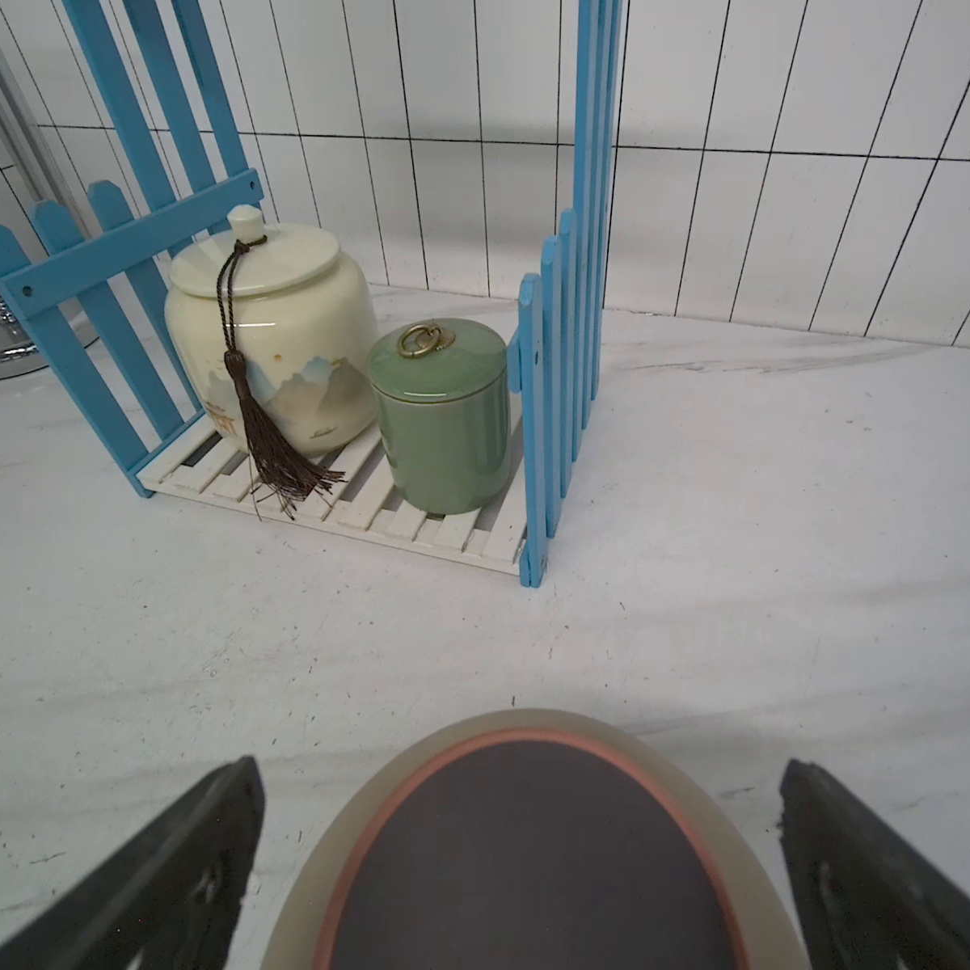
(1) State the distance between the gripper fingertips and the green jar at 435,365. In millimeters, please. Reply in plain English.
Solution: Straight-line range from the fingertips to the green jar at 435,365: 227 mm.
